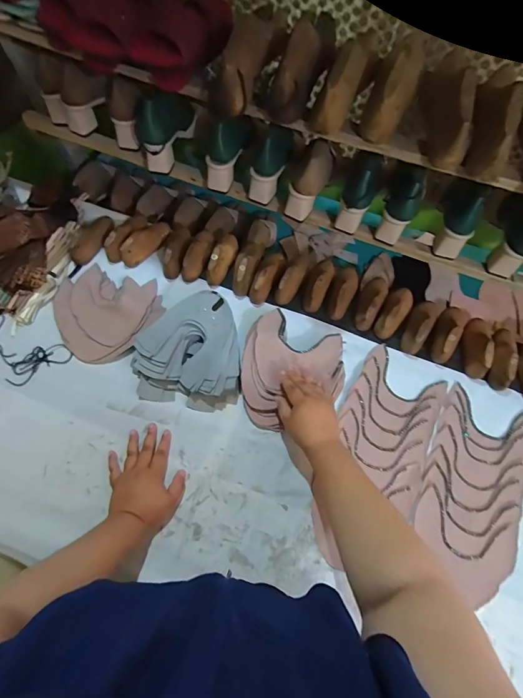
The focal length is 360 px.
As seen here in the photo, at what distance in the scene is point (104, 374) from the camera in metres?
0.69

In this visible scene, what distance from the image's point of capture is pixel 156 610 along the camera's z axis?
0.31 m

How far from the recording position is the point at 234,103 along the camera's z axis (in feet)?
1.81

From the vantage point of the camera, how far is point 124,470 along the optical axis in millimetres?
599

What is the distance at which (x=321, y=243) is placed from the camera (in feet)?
3.33

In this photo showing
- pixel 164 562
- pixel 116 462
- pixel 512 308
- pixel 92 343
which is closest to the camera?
pixel 164 562

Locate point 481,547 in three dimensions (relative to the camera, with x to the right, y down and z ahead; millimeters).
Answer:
(363, 327, 588)

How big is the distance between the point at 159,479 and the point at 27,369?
1.146 ft

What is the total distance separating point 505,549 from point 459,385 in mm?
286

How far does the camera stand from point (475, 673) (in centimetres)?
28.7

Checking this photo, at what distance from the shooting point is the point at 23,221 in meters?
0.74

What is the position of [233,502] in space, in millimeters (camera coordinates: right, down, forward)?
(-48, 261, 608)

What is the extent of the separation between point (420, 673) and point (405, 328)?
56.0cm

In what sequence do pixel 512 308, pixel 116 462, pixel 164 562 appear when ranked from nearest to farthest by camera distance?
pixel 164 562
pixel 116 462
pixel 512 308

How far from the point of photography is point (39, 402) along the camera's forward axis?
67.2 cm

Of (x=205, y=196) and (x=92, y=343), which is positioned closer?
(x=92, y=343)

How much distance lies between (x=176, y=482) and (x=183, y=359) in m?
0.22

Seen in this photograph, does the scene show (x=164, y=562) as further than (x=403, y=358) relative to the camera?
No

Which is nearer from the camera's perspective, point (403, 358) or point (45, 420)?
point (45, 420)

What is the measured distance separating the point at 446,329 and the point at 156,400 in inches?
23.18

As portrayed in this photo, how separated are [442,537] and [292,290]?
528 millimetres

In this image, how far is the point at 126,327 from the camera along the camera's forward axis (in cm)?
71.7

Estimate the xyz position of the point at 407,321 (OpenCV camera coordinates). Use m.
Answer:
(0.302, -0.056, 0.735)
